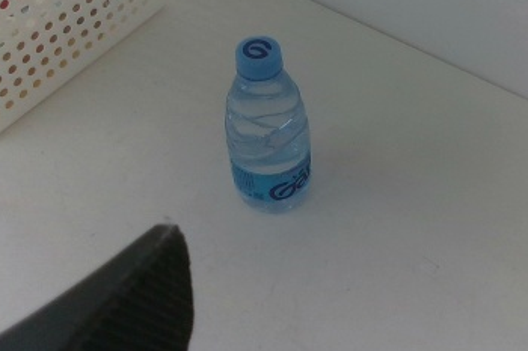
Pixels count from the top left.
Is the bottle at pixel (266, 119) left or right of the robot hand? Tell me briefly.
Answer: The bottle at pixel (266, 119)? left.
